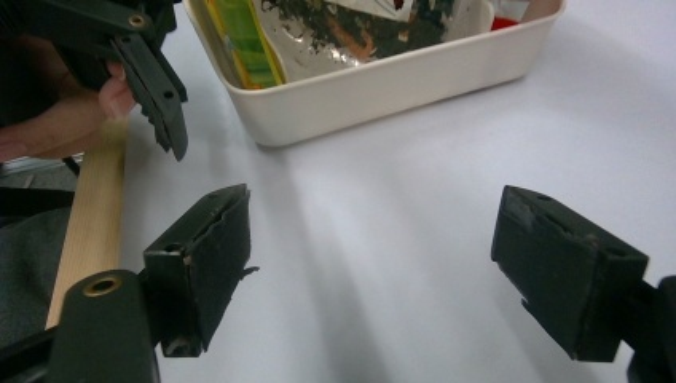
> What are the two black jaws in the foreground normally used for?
Gripping and picking up objects
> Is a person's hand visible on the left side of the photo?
Yes, part of a hand shows at the left edge.
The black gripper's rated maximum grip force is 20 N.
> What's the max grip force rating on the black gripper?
It's rated for a maximum of 20 N.
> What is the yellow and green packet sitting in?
The off-white bin
> Looking at this photo, what's the depth of the bin seen at (x=383, y=88)? Reply in plain English.
About 0.21 meters.
